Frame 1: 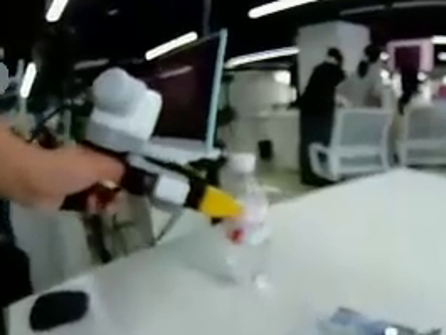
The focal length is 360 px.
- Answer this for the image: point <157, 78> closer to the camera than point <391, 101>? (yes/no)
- yes
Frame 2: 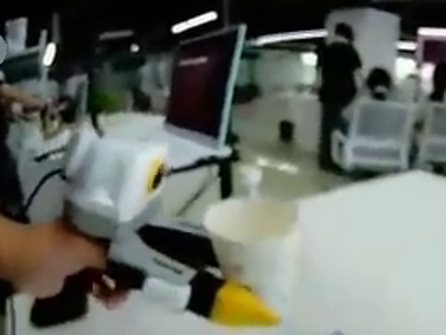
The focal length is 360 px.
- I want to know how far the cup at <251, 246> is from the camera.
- 0.22 m
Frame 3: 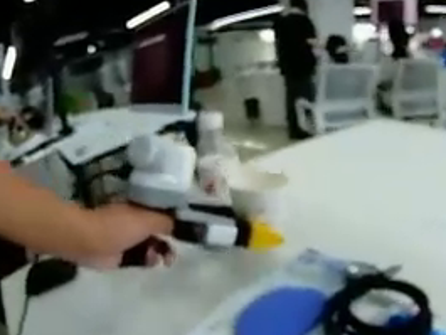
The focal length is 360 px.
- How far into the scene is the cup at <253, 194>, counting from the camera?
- 0.40 m
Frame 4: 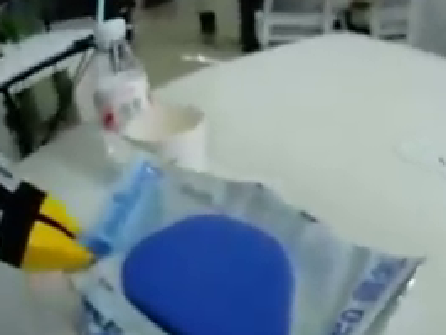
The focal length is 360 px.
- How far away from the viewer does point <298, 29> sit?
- 2.43 m
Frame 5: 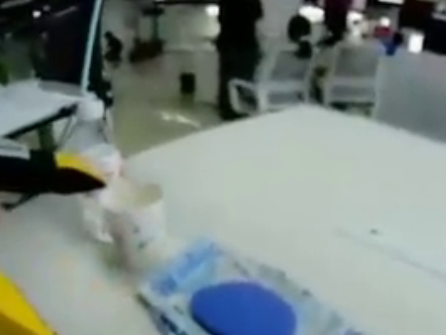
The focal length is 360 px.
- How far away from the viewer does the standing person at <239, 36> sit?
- 3.30 m
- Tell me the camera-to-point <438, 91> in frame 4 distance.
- 0.56 m
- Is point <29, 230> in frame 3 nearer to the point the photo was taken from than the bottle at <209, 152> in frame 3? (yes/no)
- yes
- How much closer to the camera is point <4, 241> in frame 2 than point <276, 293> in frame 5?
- 0.08 m
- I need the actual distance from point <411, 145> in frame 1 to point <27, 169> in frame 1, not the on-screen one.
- 2.89 m
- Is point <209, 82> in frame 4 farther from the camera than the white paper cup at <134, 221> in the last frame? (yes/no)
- yes
